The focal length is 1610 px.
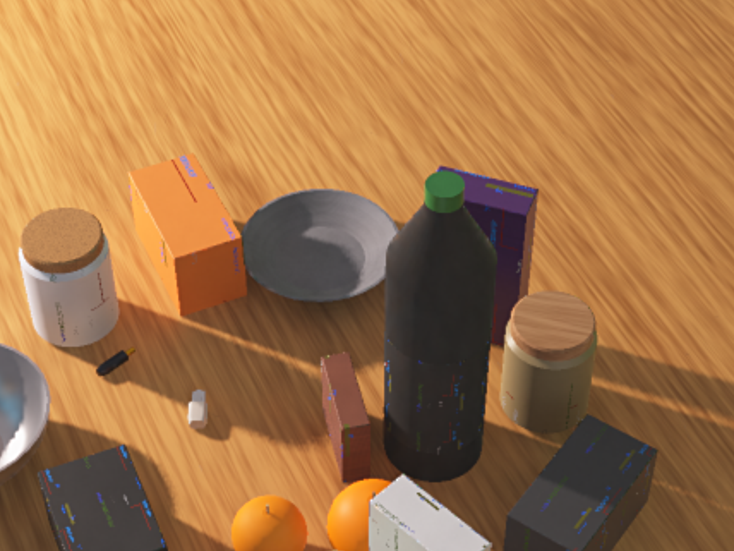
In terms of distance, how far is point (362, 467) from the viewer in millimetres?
1399

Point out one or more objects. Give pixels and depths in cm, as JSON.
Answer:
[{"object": "box", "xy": [578, 508], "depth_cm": 130.2}, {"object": "jar", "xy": [69, 277], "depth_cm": 145.0}, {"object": "bottle", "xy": [438, 335], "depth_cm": 127.5}]

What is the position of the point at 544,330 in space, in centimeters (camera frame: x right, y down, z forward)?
(15.2, 4.7, 138.4)

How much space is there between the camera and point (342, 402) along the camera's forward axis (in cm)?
137.6

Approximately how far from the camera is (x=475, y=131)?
173.9cm

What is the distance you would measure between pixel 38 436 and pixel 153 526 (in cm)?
14.7

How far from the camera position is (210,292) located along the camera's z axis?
1.54 meters

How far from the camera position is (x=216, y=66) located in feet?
5.97

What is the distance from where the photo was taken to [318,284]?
1573 mm

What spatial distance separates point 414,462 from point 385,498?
8.53 inches

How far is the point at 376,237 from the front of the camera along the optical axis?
63.25 inches

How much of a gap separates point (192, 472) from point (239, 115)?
48.9cm

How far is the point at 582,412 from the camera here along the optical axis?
1445mm

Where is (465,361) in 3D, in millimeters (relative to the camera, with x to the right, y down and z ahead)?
(79, 69, 1304)
